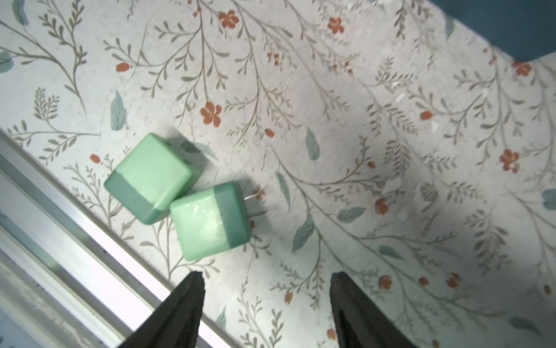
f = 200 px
1. Is the gripper going to be short of the aluminium rail near (75,238) even after moving 2.2 cm in the direction it points? Return JSON.
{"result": true}
2. So is the rail-side plug near (150,178) left of the fingers, or right of them? Return JSON.
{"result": "left"}
3. can u tell if the aluminium rail near (75,238) is left or right of gripper
Return JSON.
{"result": "left"}
4. After a 2.8 cm push forward along its pointing axis, is the end effector still shy of the rail-side plug near (150,178)? Return JSON.
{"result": true}
